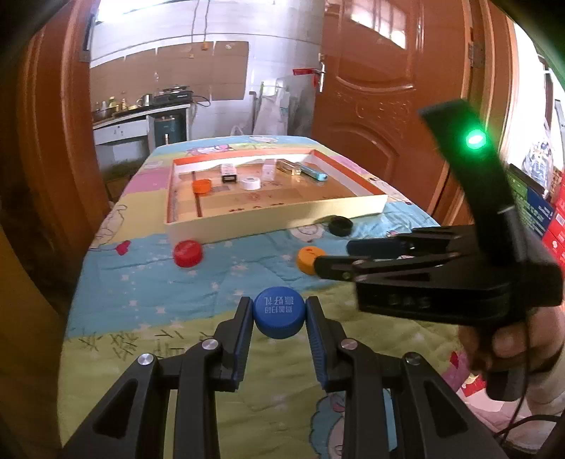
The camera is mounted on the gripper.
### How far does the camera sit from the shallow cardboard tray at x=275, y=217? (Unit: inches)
9.3

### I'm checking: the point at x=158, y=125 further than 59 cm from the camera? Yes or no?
Yes

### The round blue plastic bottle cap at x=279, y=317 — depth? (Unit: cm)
10.9

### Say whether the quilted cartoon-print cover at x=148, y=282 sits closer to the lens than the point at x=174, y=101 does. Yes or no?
Yes

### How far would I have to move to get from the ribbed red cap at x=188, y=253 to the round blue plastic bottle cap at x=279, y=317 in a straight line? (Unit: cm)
12.3

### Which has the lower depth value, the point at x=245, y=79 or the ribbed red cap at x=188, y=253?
ribbed red cap at x=188, y=253

